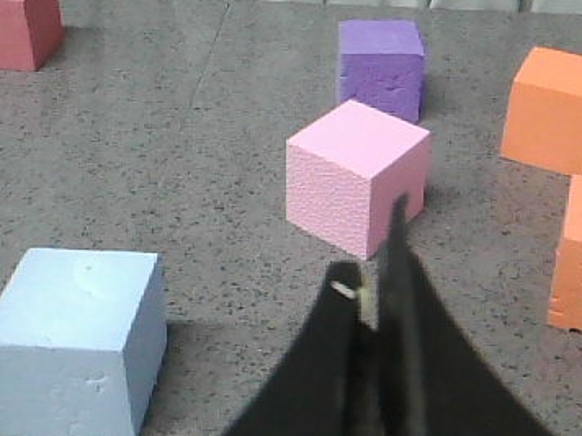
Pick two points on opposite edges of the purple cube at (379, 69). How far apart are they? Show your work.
Actual size: about 6.1 cm
Edges: (339, 68), (424, 71)
Size in pixels = sqrt((424 - 339)^2 + (71 - 68)^2) = 85 px
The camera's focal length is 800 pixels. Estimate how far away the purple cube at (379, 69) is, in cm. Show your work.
Distance from the camera = focal length * actual size / size in pixels = 800 * 6.1 / 85 = 57.4 cm
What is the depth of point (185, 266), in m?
0.45
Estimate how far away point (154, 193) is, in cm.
51.0
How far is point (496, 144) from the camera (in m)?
0.58
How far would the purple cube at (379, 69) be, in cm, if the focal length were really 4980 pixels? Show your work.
Distance from the camera = focal length * actual size / size in pixels = 4980 * 6.1 / 85 = 357.4 cm
